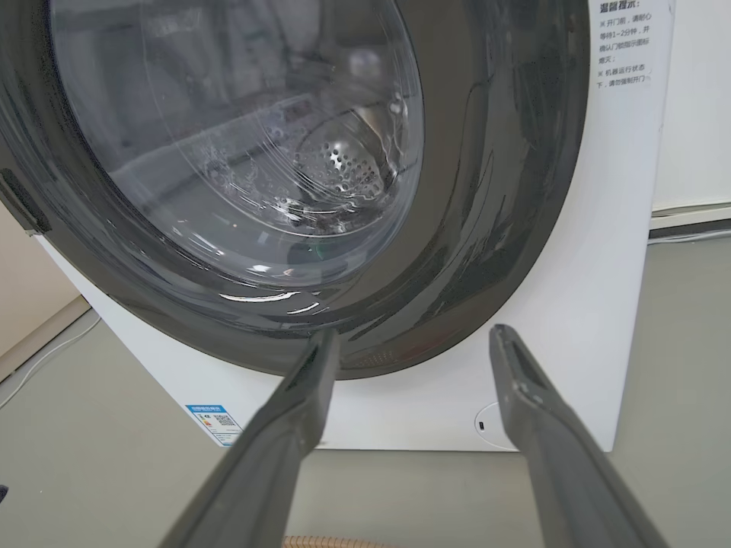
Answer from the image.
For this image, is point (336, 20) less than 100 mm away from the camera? no
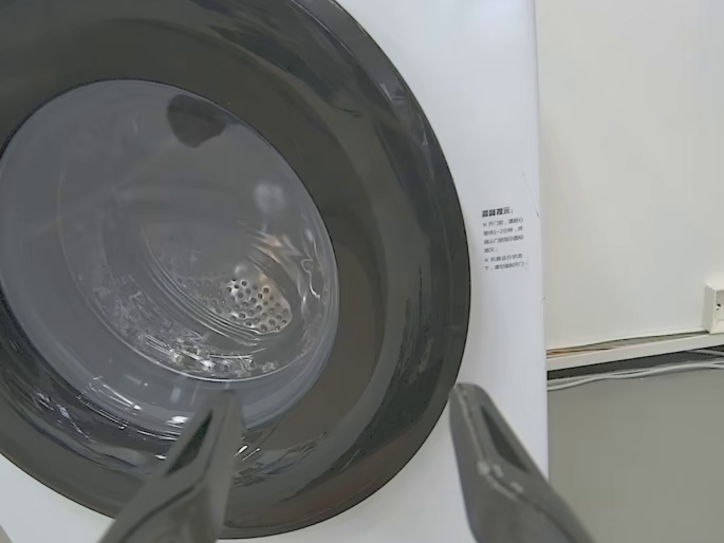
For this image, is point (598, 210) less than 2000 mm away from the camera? yes
